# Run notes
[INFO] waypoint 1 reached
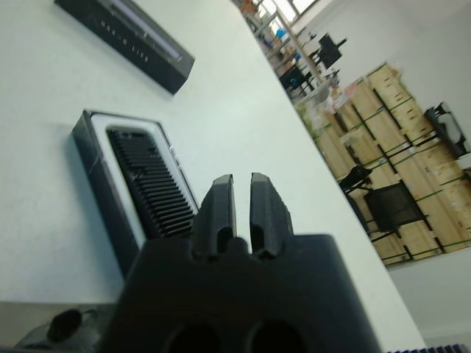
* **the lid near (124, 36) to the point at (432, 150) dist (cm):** 315.7
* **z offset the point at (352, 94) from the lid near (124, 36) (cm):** 269.6
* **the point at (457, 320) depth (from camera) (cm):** 180.2
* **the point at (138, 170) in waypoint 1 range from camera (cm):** 12.4
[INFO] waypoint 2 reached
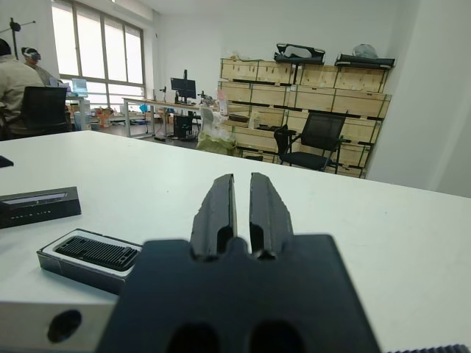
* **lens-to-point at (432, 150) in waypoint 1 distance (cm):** 240.9
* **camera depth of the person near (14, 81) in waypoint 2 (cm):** 180.9
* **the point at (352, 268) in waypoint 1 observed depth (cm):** 37.3
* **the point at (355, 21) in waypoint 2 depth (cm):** 275.3
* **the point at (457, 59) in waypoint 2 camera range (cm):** 186.4
